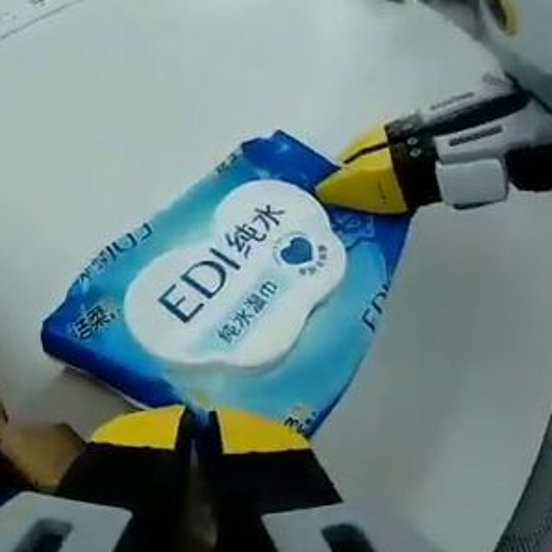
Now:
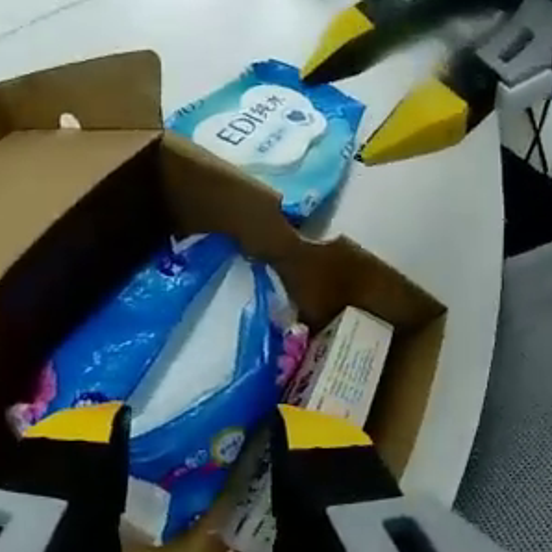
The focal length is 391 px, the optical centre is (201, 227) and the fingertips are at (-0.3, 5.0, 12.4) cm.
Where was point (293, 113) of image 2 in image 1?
[293, 246]
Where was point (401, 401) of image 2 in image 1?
out of view
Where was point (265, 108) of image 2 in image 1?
[250, 235]
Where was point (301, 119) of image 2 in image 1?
[303, 258]
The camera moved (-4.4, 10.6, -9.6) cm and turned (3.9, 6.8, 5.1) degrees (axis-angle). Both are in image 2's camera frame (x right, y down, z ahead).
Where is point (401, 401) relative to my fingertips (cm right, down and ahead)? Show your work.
Match in image 1: out of view, so can't triangulate
Depth ≈ 13.5 cm
Right of the camera ≈ 8.3 cm
Down from the camera ≈ 7.2 cm
Offset = (right, down, depth) − fingertips = (8.3, 7.2, 13.5) − (-0.3, 5.0, 12.4) = (8.6, 2.2, 1.1) cm
Between the fingers? no
